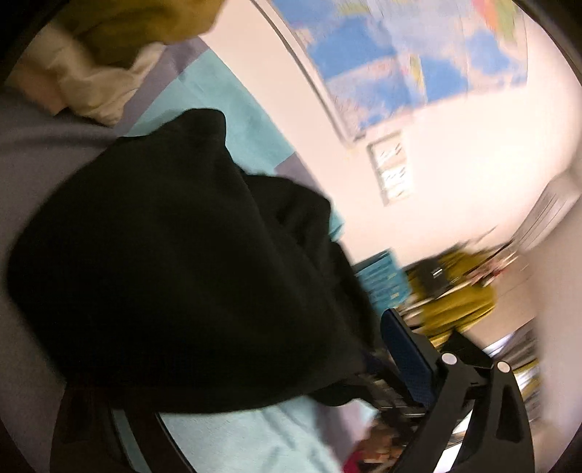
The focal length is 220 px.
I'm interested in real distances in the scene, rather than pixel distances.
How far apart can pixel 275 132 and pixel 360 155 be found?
206 millimetres

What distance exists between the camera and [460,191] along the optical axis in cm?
62.3

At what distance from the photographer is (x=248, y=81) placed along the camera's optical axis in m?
0.265

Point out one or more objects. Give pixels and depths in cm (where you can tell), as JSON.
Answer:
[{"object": "yellow garment", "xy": [458, 306], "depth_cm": 87.6}, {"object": "teal basket", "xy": [382, 284], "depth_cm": 85.8}, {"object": "black garment", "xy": [175, 277]}]

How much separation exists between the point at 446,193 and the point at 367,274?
1.540 feet

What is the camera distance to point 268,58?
0.784 ft

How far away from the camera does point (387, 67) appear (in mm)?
266

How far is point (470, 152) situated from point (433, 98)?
0.919 feet

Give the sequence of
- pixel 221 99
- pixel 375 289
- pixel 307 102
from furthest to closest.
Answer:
pixel 375 289 > pixel 307 102 > pixel 221 99

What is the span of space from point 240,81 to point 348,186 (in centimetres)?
35.6

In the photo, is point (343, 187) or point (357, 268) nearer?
point (343, 187)

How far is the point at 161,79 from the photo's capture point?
144 millimetres

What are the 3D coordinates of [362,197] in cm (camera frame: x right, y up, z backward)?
(19.7, 13.1, -57.1)

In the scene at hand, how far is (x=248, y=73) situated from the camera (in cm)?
25.3

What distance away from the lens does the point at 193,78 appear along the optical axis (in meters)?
0.216

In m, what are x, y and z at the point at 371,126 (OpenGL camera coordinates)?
(0.166, 0.239, -0.381)

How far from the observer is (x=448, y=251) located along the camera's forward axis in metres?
1.082

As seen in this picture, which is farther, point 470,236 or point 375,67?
point 470,236
